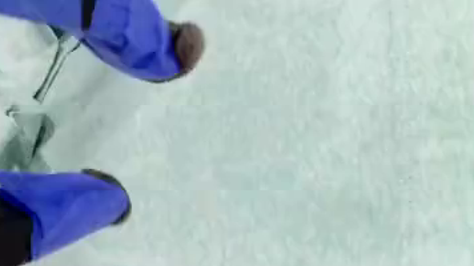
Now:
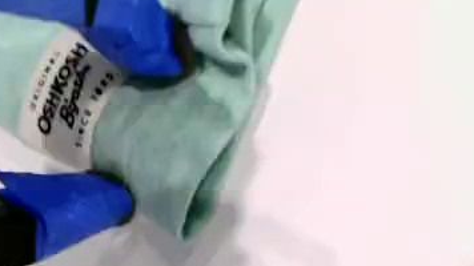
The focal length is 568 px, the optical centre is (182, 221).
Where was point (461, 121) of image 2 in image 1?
out of view
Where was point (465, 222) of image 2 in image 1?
out of view
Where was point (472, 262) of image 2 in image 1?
out of view
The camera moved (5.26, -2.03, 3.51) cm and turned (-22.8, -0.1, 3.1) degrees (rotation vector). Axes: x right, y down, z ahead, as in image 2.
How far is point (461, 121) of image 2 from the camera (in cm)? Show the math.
In image 1: out of view, so can't triangulate
Depth by eye ~ 10.1 cm
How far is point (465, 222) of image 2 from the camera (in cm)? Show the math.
In image 1: out of view, so can't triangulate
Depth by eye ~ 10.1 cm
